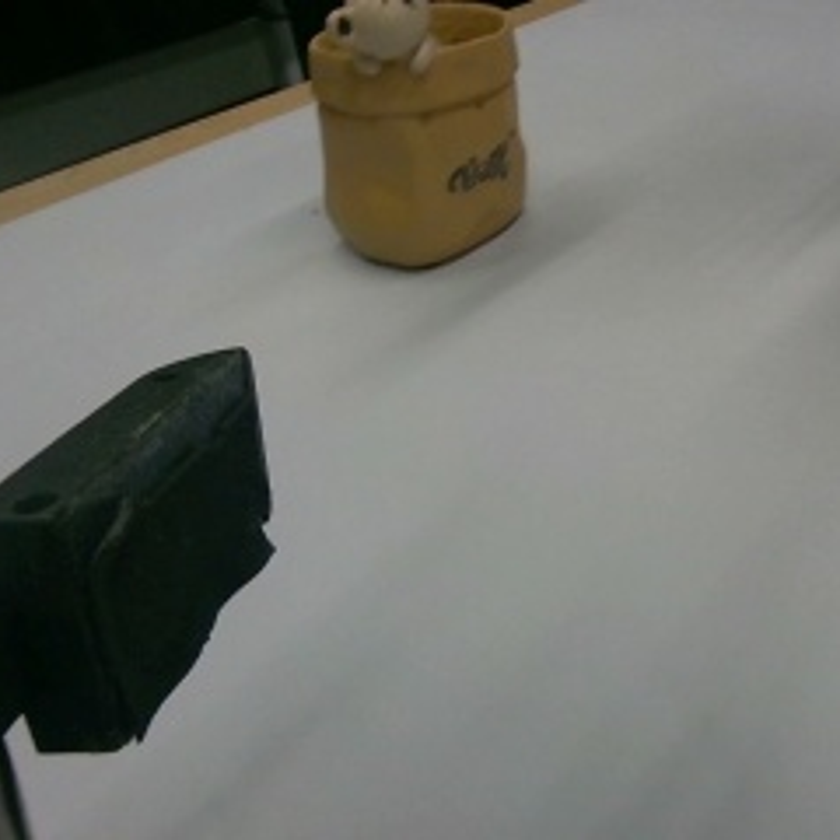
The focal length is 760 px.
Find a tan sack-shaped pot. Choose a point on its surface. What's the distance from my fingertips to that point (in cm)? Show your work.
Where the fingertips would meet: pixel (603, 434), depth: about 11.2 cm
Tan sack-shaped pot: pixel (418, 131), depth: about 26.4 cm
Forward = object depth - fingertip depth = 26.4 - 11.2 = 15.2 cm
Right of the fingertips: about -5.1 cm
Down from the fingertips: about -10.3 cm
Total distance = sqrt(forward^2 + right^2 + down^2) = sqrt(15.2^2 + (-5.1)^2 + (-10.3)^2) = 19.1 cm
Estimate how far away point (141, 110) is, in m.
1.566
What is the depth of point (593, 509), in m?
0.201
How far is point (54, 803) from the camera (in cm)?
15.1
